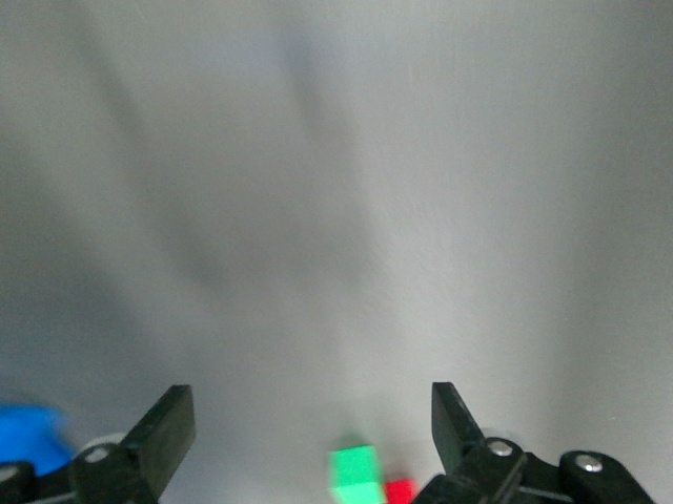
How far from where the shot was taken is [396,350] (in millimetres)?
300

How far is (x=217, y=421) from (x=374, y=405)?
0.429 ft

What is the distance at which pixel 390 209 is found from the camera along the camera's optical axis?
240mm

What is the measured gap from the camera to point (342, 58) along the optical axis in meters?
0.20

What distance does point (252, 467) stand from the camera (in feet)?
1.22

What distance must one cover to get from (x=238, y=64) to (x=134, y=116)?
2.38 inches

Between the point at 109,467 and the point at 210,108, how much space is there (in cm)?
16.6

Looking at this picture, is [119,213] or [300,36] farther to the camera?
[119,213]

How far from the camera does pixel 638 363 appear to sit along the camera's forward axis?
0.32 metres

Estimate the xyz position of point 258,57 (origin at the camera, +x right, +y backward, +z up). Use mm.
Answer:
(-39, -194, 96)

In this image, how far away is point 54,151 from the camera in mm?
214

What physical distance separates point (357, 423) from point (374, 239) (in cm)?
17.9

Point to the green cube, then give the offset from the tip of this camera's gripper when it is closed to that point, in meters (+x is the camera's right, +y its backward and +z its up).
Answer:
(353,473), offset (0.022, -0.181, -0.123)

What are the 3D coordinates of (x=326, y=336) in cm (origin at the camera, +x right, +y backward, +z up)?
(-0.9, -29.1, -5.7)

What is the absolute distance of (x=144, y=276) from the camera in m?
0.26

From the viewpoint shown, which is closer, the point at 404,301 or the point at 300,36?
the point at 300,36

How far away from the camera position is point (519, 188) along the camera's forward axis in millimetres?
236

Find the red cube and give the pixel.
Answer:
(400, 491)

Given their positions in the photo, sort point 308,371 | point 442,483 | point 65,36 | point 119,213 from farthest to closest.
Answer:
point 308,371, point 119,213, point 65,36, point 442,483
